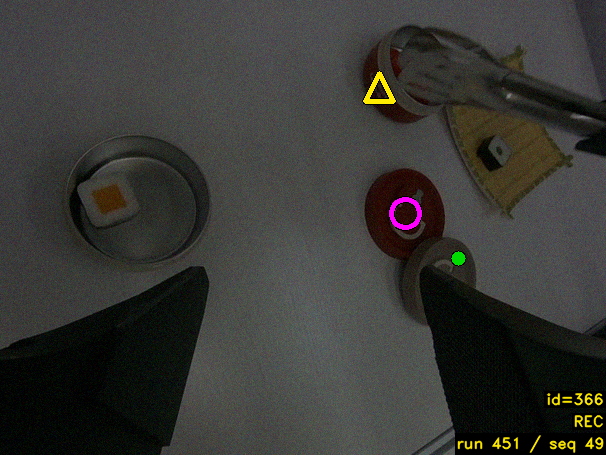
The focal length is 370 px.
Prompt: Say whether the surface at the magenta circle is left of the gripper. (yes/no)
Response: No.

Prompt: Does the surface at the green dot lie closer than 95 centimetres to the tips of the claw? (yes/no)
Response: Yes.

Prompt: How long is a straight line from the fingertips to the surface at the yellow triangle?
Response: 37.1 centimetres from the fingertips.

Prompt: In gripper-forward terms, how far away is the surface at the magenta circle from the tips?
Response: That'd be 23.4 centimetres.

